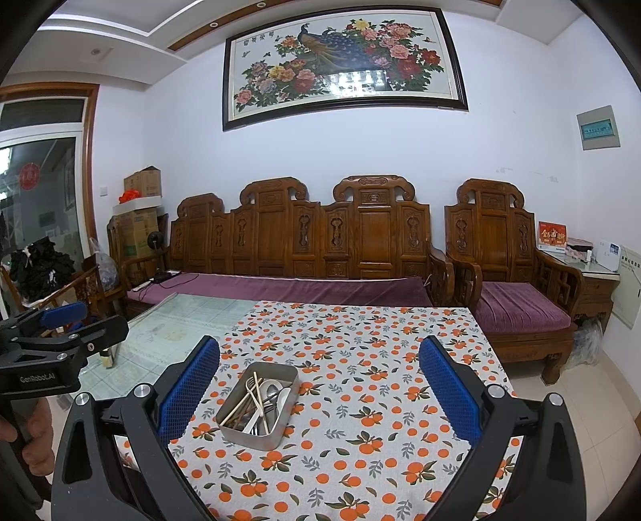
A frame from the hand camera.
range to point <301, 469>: 0.32 metres.
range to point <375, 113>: 1.36 metres.
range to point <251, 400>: 0.47 metres.
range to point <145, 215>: 1.76 metres.
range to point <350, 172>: 1.52 metres.
